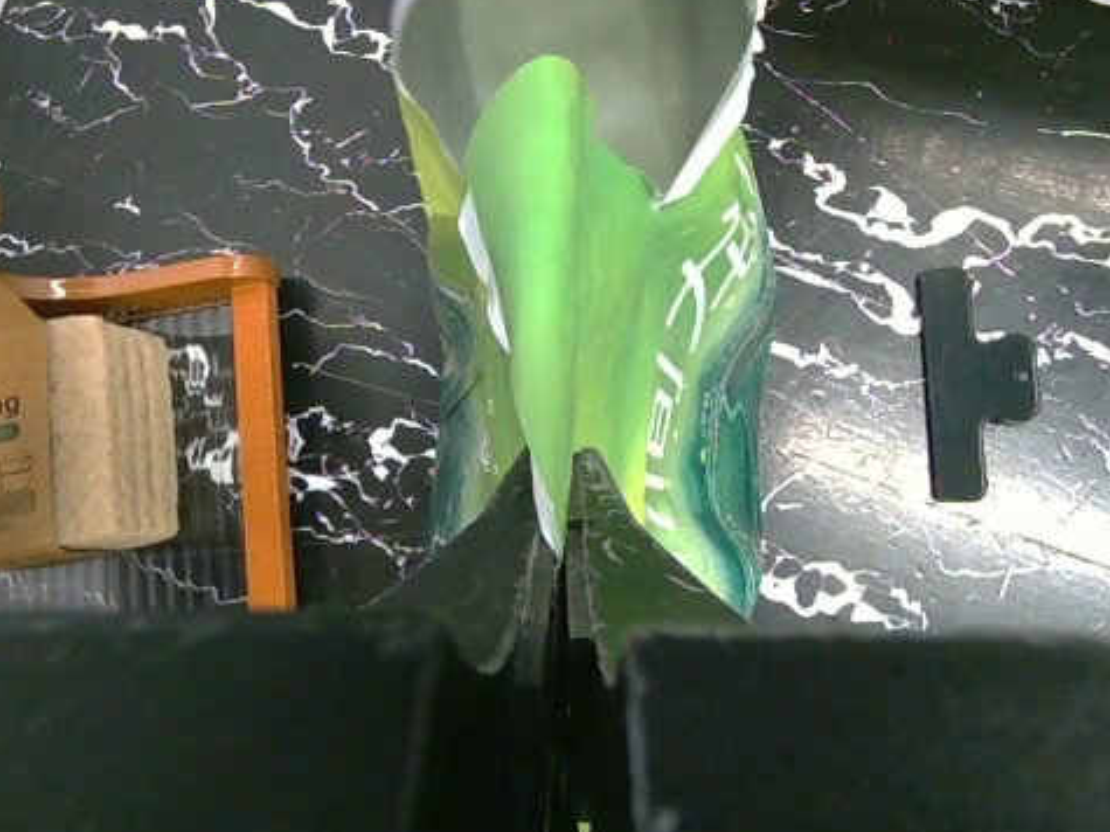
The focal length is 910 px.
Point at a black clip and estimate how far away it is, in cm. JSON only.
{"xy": [977, 384], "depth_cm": 39.1}
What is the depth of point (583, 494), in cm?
11.9
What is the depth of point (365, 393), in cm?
44.2
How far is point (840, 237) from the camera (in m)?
0.42
